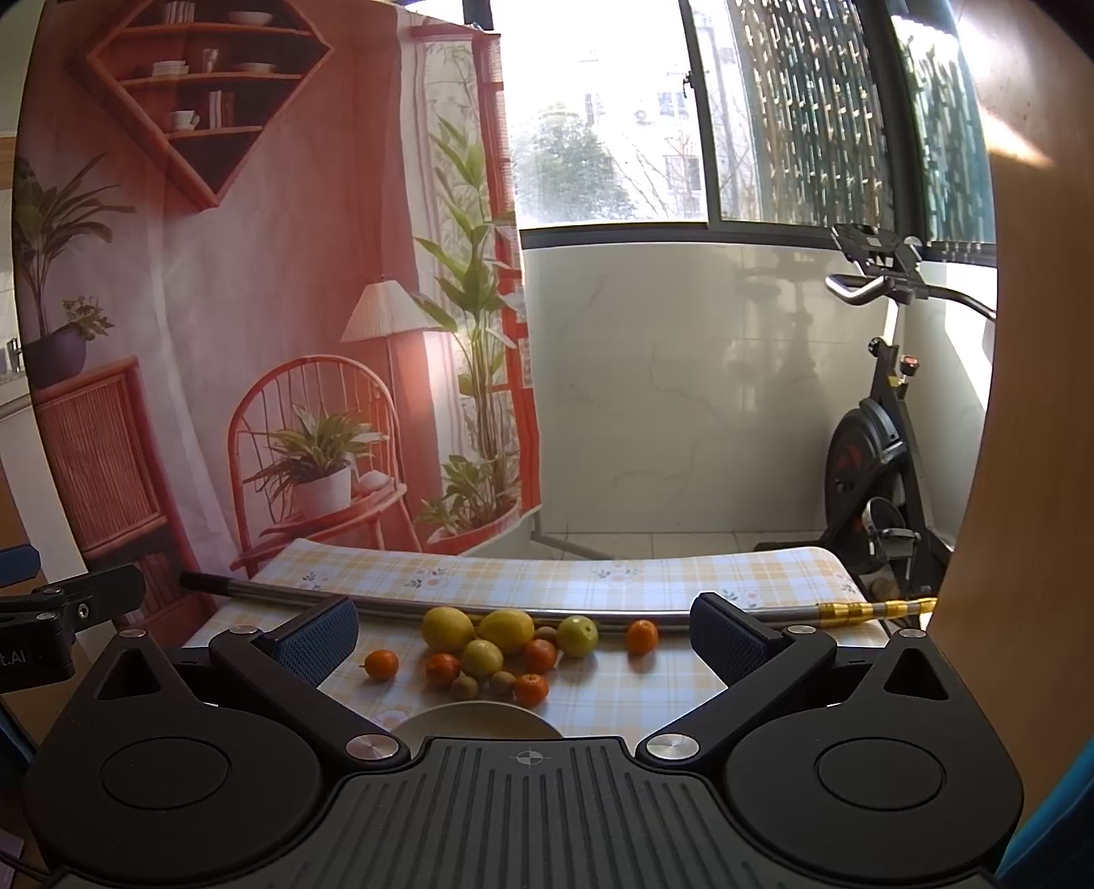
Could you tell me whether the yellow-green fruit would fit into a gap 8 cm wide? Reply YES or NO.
YES
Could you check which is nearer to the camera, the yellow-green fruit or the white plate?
The white plate
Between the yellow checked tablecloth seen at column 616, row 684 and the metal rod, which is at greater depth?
The metal rod
